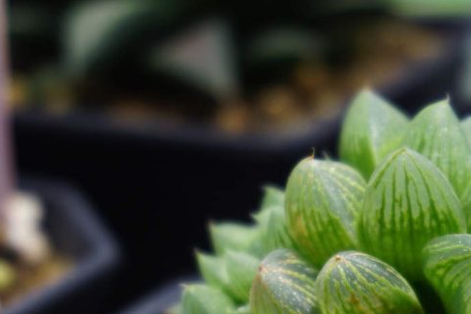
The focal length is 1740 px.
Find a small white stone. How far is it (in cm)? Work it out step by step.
Position in the image: (26, 228)
Edges: (17, 192), (35, 263)
Apparent size = √((35 − 17)² + (263 − 192)²) = 73 px
True size ≈ 1.3 cm
Depth = focal length × true size / apparent size = 1740 × 1.3 / 73 = 31.0 cm
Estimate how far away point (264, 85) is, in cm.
33.8
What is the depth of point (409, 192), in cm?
18.9
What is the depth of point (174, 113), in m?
0.330
